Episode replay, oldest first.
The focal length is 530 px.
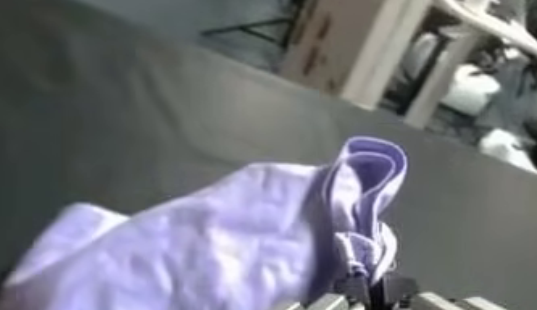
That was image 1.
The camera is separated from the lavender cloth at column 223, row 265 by 10.7 inches.
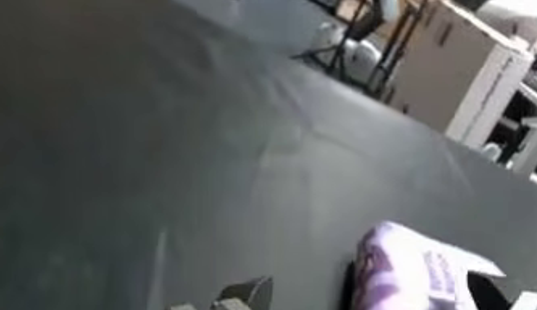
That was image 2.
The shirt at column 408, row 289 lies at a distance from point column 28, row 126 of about 7.9 inches.
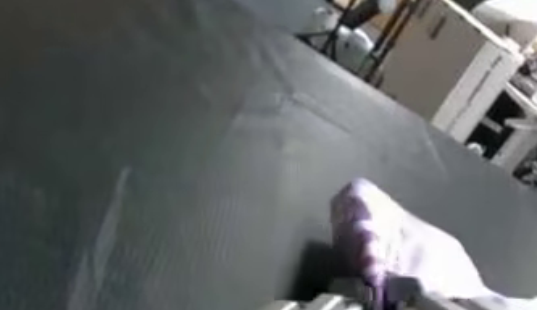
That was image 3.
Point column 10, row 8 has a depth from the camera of 12.5 inches.
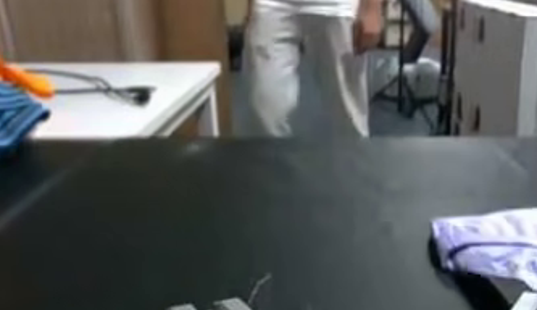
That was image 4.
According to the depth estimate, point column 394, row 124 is 133.6 inches from the camera.
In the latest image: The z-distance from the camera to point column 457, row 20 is 75.2 inches.
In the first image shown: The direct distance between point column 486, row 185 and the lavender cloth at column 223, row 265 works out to 18.3 inches.
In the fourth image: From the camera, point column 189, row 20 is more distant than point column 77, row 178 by 66.2 inches.
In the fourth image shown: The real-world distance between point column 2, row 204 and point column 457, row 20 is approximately 68.4 inches.
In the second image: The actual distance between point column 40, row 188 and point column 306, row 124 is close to 9.3 inches.
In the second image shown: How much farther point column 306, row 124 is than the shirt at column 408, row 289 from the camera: 8.0 inches.
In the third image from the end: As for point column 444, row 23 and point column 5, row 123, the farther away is point column 444, row 23.
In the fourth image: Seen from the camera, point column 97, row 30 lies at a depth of 80.3 inches.
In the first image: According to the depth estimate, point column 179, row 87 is 21.1 inches from the camera.
